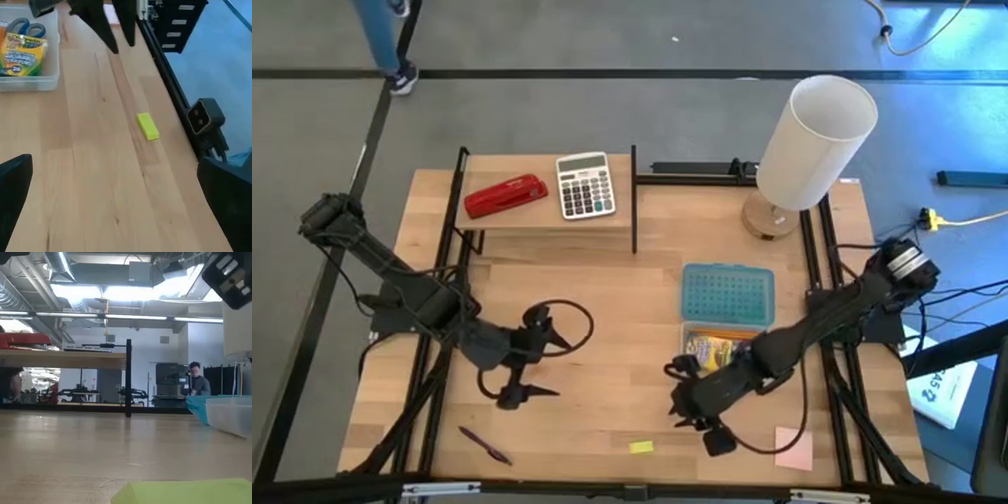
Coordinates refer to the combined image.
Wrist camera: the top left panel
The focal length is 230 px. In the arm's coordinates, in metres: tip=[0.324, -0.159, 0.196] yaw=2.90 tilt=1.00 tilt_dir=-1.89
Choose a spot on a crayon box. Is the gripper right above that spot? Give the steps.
Crayon box: at (18, 57)
Going straight down, the gripper lands at: (84, 244)
Gap right in the image ~ -0.122 m
Gap up in the image ~ 0.274 m
Image right, in the arm's axes = (cos(yaw), sin(yaw)) = (cos(2.90), sin(2.90)) = (-0.971, 0.239)
Image up, in the arm's axes = (-sin(yaw), cos(yaw)) = (-0.239, -0.971)
Move = gap right * image right + gap up * image up = -0.122 * (-0.971, 0.239) + 0.274 * (-0.239, -0.971) = (0.053, -0.295) m
Target = tip + move = (0.324, -0.159) + (0.053, -0.295) = (0.377, -0.454) m
Distance to move = sqrt(0.053**2 + (-0.295)**2) = 0.300 m
Lined up (within 0.02 m)? 0.300 >= 0.02, so no
